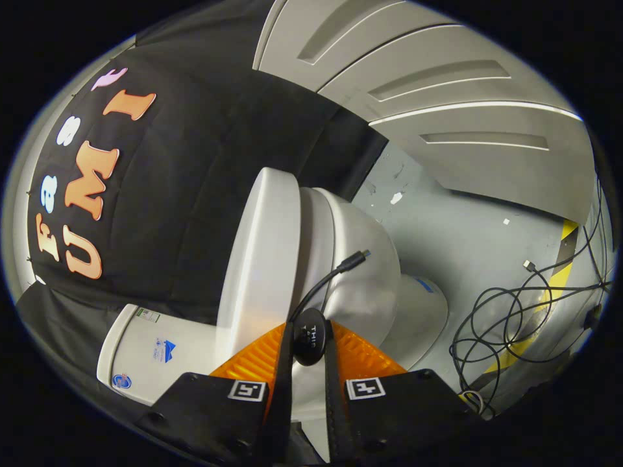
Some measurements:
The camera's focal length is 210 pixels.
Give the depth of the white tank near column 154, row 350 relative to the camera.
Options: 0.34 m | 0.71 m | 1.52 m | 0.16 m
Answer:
0.34 m
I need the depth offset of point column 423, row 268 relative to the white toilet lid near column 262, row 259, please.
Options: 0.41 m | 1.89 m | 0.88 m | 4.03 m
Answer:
0.41 m
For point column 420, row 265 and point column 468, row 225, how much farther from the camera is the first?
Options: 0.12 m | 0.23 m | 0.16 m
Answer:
0.12 m
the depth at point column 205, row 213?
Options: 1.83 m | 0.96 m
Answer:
0.96 m
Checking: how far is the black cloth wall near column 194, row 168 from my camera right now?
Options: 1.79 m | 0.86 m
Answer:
0.86 m
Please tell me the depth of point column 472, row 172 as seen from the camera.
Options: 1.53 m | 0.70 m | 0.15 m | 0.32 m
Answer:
0.32 m
